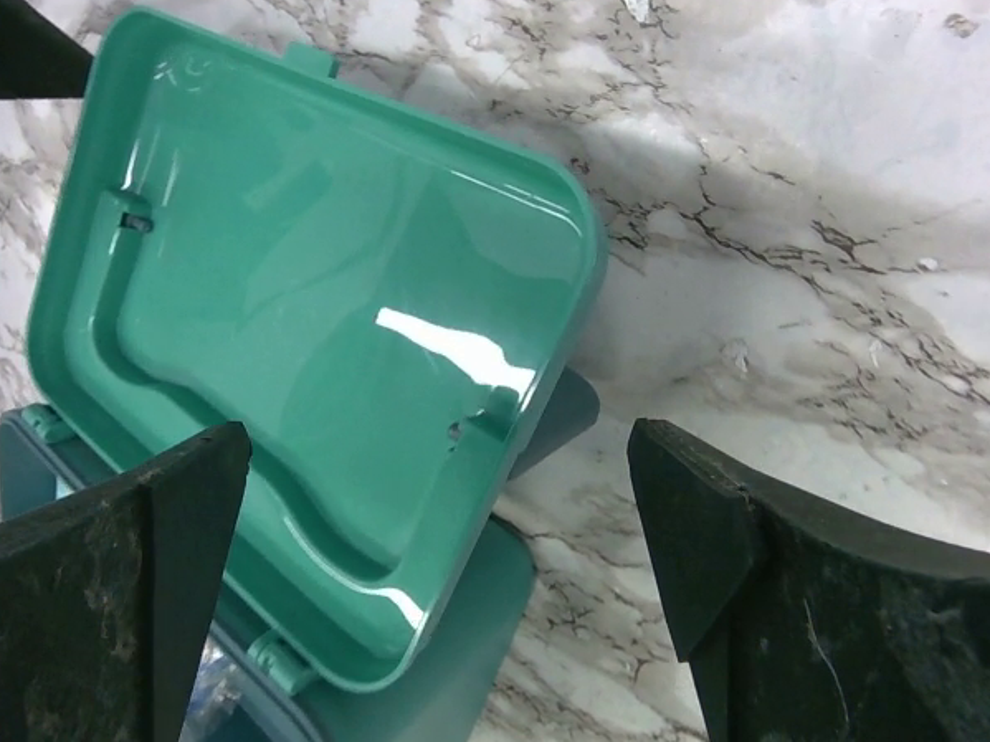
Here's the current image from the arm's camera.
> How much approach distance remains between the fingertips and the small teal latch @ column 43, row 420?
About 61 mm.
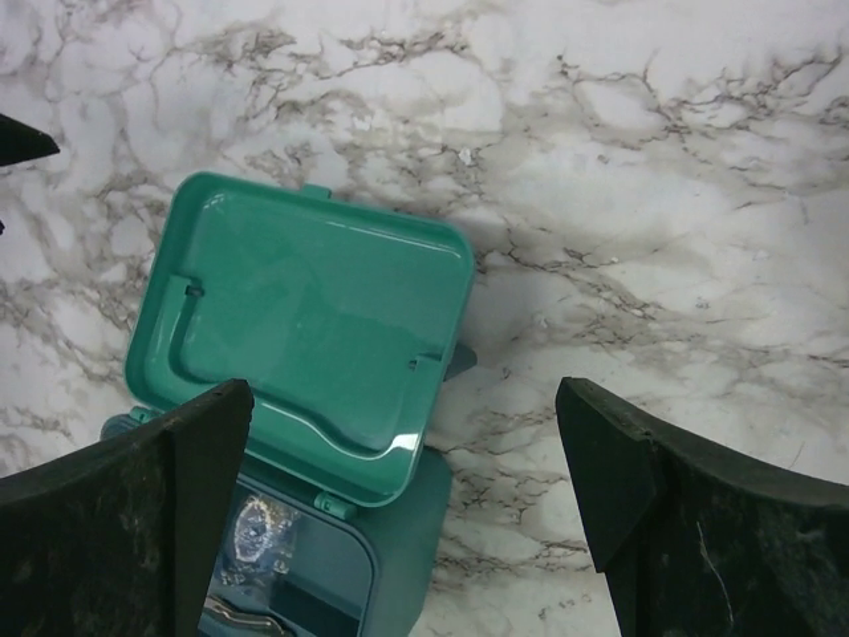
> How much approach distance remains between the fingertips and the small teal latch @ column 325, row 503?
About 22 mm.
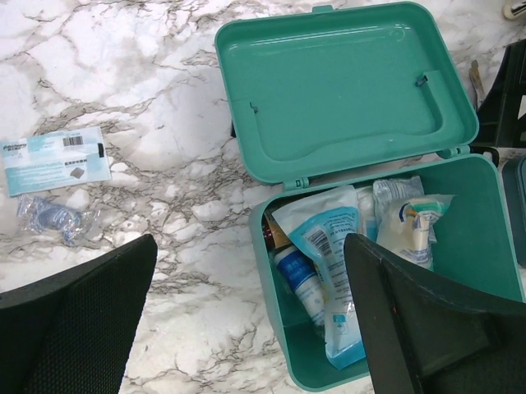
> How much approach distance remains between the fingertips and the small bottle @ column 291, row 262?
About 86 mm.
